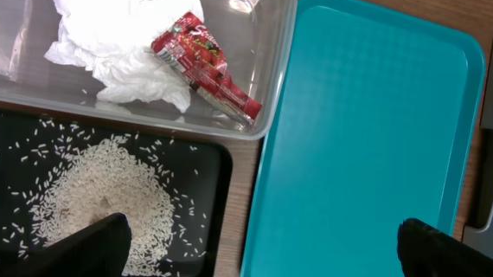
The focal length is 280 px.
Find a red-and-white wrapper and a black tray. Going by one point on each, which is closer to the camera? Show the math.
Red-and-white wrapper: at (187, 47), depth ≈ 29.3 cm
Black tray: at (187, 156), depth ≈ 33.7 cm
Compare the depths: 29.3 < 33.7
Answer: red-and-white wrapper
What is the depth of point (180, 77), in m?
0.304
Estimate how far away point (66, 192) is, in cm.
31.1
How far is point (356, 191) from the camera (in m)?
0.388
